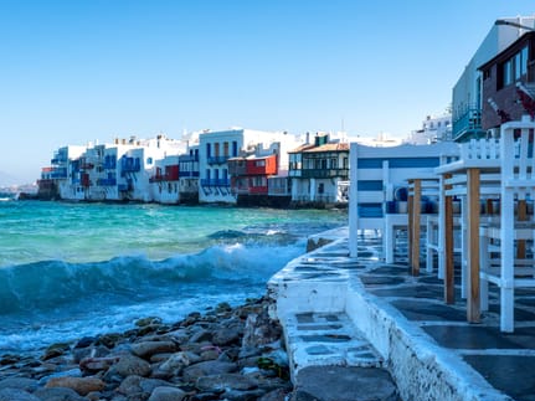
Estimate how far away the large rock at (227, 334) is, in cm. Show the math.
Edge pixels: (212, 338), (242, 334)
Physical size: about 27.4 cm
Size in the image = sqrt((242 - 212)^2 + (338 - 334)^2) = 30 px
Focal length: about 610 px
Depth = focal length * physical size / size in the image = 610 * 27.4 / 30 = 557.1 cm
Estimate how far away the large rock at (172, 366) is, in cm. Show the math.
Edge pixels: (157, 377), (187, 353)
Physical size: about 29.1 cm
Size in the image = sqrt((187 - 157)^2 + (377 - 353)^2) = 38 px
Depth = focal length * physical size / size in the image = 610 * 29.1 / 38 = 467.1 cm
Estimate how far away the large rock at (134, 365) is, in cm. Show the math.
Edge pixels: (112, 366), (150, 365)
Physical size: about 29.4 cm
Size in the image = sqrt((150 - 112)^2 + (366 - 365)^2) = 38 px
Depth = focal length * physical size / size in the image = 610 * 29.4 / 38 = 471.9 cm
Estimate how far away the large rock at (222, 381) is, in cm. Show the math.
Edge pixels: (195, 383), (256, 381)
Physical size: about 38.5 cm
Size in the image = sqrt((256 - 195)^2 + (383 - 381)^2) = 61 px
Depth = focal length * physical size / size in the image = 610 * 38.5 / 61 = 385.0 cm
